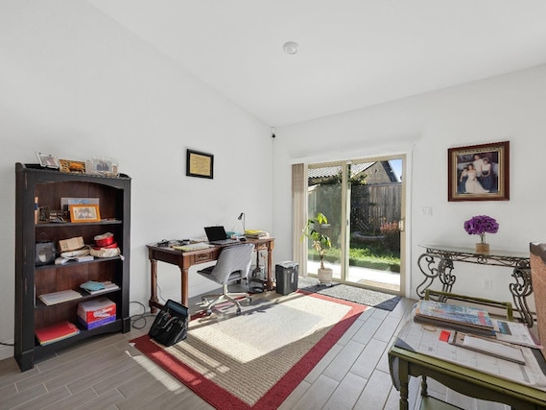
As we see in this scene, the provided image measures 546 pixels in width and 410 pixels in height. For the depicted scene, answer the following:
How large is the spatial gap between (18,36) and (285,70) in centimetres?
254

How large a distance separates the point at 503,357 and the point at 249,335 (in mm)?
1993

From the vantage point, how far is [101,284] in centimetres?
246

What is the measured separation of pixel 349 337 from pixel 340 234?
1923 millimetres

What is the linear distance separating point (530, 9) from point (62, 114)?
4.16m

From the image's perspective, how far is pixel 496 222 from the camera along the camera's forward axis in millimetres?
2764

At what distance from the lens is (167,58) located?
3233 millimetres

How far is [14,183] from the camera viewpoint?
218cm

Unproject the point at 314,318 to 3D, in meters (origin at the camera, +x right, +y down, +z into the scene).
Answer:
(0.47, 1.27, 2.87)

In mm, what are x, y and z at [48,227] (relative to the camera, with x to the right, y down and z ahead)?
(-2031, 199, 2354)

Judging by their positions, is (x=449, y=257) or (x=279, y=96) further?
(x=279, y=96)

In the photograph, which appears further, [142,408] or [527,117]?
[527,117]

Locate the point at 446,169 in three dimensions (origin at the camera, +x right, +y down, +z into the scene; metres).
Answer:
(2.21, -0.45, 3.21)

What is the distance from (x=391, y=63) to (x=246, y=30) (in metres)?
1.66

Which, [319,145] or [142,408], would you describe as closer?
[142,408]

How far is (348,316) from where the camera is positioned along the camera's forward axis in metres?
2.91

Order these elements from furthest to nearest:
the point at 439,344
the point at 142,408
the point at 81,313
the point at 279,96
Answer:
the point at 279,96 → the point at 81,313 → the point at 142,408 → the point at 439,344

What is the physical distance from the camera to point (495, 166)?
2.92 m

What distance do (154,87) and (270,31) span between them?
59.9 inches

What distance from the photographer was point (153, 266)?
3.00m

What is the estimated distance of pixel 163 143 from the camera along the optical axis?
3203 millimetres

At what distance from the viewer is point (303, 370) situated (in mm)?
1981

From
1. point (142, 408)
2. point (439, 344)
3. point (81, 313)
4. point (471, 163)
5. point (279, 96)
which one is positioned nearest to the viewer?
point (439, 344)
